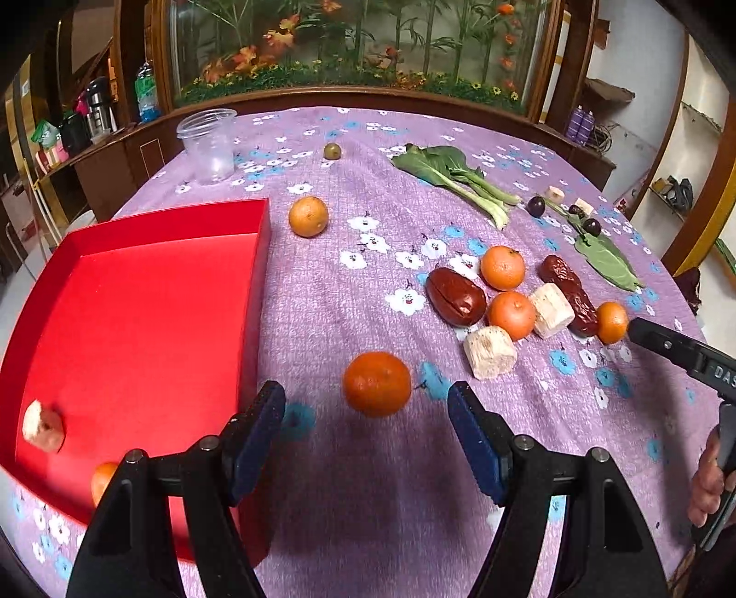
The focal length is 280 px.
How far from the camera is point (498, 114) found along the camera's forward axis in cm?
101.4

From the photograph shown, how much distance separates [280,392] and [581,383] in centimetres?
20.1

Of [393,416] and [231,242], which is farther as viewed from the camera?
[231,242]

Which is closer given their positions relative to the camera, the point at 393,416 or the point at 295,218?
the point at 393,416

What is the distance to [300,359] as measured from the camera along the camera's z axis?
0.525ft

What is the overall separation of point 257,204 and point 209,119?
0.624ft

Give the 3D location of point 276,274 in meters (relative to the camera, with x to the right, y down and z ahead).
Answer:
(-0.067, -0.026, 0.201)

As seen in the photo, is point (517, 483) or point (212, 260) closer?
point (517, 483)

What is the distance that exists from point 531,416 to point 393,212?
207 millimetres

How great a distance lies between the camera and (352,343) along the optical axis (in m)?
0.17

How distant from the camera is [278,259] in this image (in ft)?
0.69

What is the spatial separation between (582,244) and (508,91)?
1.31 metres

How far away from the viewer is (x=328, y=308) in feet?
0.60

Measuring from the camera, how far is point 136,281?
0.574 ft

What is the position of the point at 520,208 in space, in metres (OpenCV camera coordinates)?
(0.194, -0.129, 0.304)

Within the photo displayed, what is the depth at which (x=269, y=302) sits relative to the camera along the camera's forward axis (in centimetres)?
18.5

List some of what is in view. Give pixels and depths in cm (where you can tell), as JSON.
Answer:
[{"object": "red tray", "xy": [138, 322], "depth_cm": 15.4}, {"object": "small green fruit", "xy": [332, 151], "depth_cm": 32.8}, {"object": "pale chunk", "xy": [43, 425]}, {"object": "clear plastic cup", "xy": [209, 144]}, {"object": "lone orange", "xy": [377, 384], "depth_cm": 12.8}]

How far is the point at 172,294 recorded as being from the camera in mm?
173
